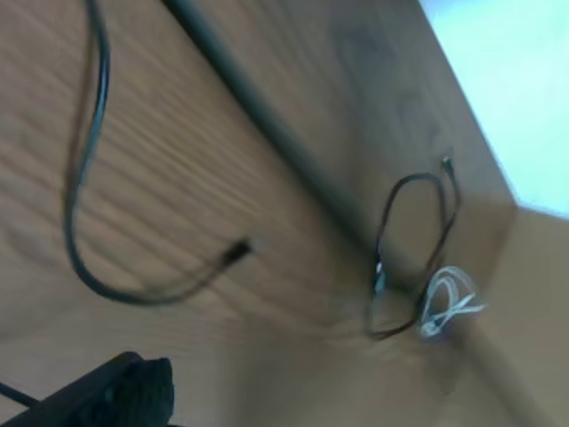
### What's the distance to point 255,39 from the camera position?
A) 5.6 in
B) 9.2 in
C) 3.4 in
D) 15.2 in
D

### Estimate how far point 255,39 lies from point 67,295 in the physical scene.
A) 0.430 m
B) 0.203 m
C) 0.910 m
B

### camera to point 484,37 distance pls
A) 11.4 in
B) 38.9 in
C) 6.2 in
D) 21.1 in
D

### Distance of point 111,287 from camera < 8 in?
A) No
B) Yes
A

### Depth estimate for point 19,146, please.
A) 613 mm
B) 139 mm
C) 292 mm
C

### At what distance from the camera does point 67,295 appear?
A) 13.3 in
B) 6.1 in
A

